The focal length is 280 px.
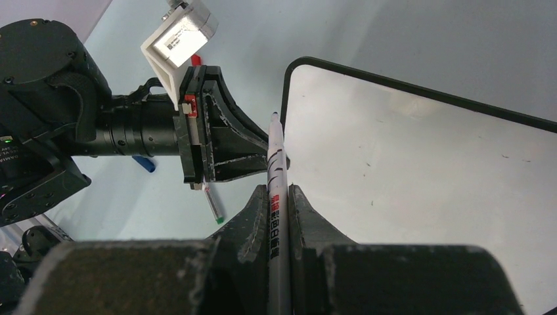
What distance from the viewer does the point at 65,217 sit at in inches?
18.14

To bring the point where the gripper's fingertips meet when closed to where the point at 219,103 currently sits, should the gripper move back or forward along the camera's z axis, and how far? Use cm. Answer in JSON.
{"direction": "forward", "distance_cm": 8.2}

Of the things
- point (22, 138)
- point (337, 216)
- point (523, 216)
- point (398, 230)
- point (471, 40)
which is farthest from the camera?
point (471, 40)

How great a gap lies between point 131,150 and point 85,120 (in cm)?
4.2

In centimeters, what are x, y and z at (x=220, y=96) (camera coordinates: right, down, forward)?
(-5.2, -5.4, 24.3)

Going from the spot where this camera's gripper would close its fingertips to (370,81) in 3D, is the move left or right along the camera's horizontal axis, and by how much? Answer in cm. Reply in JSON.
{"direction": "right", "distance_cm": 6.8}

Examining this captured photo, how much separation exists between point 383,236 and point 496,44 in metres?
0.292

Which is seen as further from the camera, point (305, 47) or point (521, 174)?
point (305, 47)

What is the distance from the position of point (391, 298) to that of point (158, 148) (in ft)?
0.793

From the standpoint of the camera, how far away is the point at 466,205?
23.7 centimetres

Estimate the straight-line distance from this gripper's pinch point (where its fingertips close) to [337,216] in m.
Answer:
0.185

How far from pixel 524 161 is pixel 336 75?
14.6 centimetres

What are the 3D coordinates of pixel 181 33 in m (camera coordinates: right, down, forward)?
(-0.069, -0.087, 0.196)

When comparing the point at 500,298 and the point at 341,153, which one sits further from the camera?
the point at 341,153

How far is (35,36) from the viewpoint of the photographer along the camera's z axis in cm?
18.3

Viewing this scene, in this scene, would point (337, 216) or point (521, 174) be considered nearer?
point (521, 174)

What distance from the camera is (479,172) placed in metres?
0.215

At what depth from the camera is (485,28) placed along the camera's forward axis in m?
0.368

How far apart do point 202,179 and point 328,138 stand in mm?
121

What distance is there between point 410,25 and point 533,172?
0.898 ft

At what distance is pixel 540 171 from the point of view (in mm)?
195

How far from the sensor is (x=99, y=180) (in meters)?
0.458

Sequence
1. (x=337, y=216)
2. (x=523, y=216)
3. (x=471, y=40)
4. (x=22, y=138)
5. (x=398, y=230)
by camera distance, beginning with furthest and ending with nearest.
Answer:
1. (x=471, y=40)
2. (x=337, y=216)
3. (x=398, y=230)
4. (x=523, y=216)
5. (x=22, y=138)

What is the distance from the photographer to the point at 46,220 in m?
0.465

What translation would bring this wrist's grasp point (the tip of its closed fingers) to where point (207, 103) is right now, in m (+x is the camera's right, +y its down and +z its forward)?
(-0.058, -0.061, 0.076)

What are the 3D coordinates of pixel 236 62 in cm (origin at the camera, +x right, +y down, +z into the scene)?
(-6.9, -15.0, 44.0)

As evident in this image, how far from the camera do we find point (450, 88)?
14.35 inches
